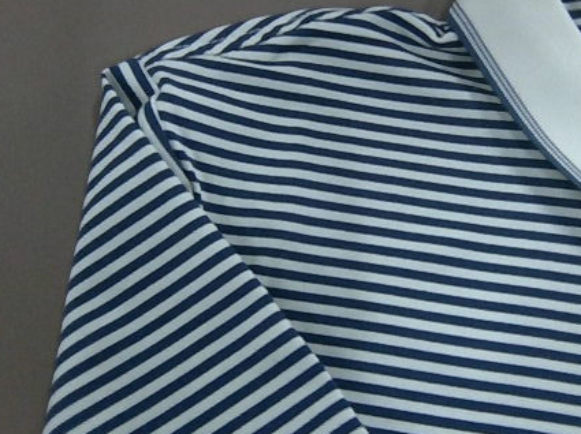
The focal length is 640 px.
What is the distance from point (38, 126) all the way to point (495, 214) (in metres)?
0.16

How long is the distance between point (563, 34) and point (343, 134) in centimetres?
8.6

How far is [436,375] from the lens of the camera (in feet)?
0.64

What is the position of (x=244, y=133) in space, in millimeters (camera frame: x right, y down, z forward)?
(-16, -28, 214)

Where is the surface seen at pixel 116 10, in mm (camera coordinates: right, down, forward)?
(-62, -74, 231)

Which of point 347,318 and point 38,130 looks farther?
point 38,130

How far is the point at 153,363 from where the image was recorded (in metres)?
0.19

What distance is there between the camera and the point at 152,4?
0.760ft

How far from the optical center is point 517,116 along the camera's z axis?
0.21 meters

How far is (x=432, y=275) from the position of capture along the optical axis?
0.669ft

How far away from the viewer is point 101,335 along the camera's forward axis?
19.4 cm

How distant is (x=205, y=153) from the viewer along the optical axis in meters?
0.21

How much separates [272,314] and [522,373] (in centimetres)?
8.1

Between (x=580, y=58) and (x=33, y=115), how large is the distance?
0.625 ft

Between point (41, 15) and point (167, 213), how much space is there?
3.60 inches

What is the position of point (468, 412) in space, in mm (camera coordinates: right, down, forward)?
(54, 60, 193)

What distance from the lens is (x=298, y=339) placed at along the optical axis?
18.9 centimetres

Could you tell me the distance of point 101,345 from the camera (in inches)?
7.60

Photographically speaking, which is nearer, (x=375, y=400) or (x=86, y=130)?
(x=375, y=400)

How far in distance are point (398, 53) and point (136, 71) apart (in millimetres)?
90
